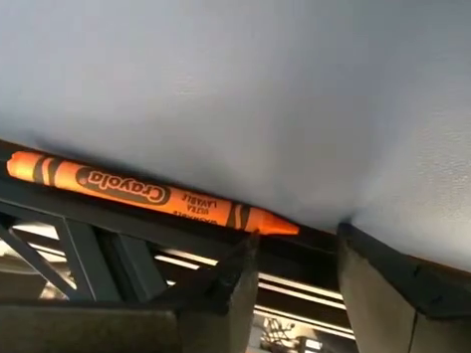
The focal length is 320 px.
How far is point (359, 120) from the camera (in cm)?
7.0
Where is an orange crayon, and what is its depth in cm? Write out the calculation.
Position in the image: (32, 167)
Endpoints: (8, 161), (298, 229)
Apparent span = sqrt((298 - 8)**2 + (229 - 161)**2) = 298 px
Real span ~ 9.8 cm
Distance = focal length * real span / apparent span = 320 * 9.8 / 298 = 10.5 cm
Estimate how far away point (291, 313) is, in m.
0.124
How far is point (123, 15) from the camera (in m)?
0.063
